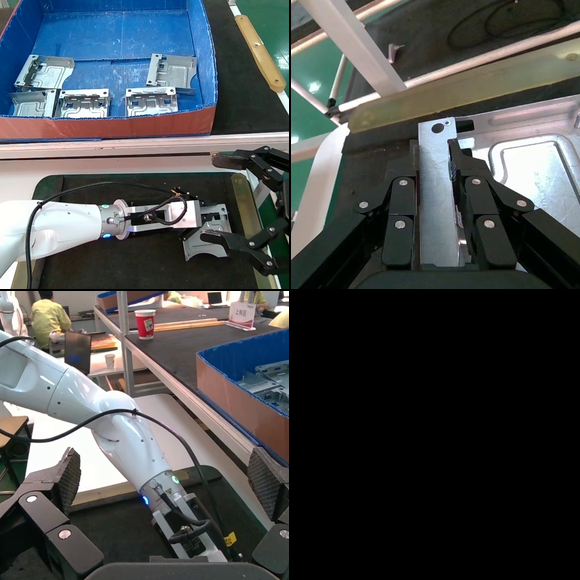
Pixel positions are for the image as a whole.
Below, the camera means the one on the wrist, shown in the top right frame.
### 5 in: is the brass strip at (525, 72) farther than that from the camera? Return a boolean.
True

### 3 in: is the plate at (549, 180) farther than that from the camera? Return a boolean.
True

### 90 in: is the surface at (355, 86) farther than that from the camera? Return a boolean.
False

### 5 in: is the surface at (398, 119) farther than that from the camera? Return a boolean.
True

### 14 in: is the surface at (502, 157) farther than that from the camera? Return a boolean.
False

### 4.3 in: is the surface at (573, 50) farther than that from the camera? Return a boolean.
True

